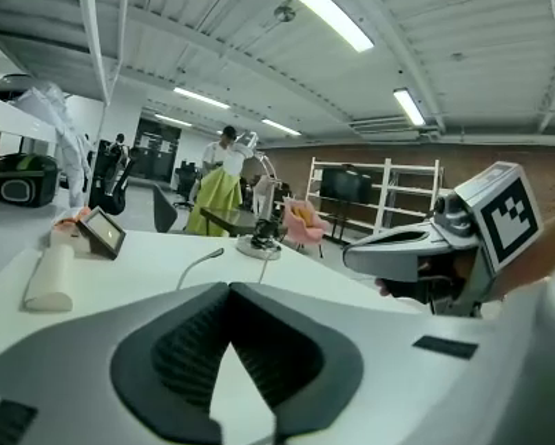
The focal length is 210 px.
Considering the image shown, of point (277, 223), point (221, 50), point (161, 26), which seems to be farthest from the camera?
point (221, 50)

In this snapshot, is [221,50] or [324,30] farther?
[221,50]

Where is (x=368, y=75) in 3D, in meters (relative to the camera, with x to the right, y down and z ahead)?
(1.492, -2.096, 2.622)

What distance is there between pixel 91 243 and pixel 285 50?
313.8cm

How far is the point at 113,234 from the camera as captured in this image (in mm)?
412

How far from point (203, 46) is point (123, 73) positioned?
2.26m

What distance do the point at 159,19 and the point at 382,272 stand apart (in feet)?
10.31

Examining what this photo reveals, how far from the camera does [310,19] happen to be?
167.5 centimetres

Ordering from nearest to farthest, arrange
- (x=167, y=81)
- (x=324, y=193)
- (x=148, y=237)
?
(x=148, y=237)
(x=167, y=81)
(x=324, y=193)

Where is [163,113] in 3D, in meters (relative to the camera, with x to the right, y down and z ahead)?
(-2.434, -2.334, 3.610)

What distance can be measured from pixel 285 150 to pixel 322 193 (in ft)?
5.32

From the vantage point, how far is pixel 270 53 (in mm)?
2364

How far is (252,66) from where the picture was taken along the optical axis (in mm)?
2515

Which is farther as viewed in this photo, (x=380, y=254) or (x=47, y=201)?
(x=47, y=201)

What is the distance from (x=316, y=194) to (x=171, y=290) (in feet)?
15.81

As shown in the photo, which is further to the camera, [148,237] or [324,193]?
[324,193]

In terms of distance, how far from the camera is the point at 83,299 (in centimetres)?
22.1

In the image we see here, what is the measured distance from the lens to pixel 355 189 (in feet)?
15.21

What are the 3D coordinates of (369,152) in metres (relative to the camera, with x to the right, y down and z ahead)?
(2.231, -1.556, 4.709)

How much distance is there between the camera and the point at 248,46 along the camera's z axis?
2215 millimetres

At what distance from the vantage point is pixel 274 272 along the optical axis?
0.58 meters

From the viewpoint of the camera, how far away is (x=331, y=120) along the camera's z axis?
4593 millimetres

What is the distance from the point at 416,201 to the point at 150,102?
6.08m
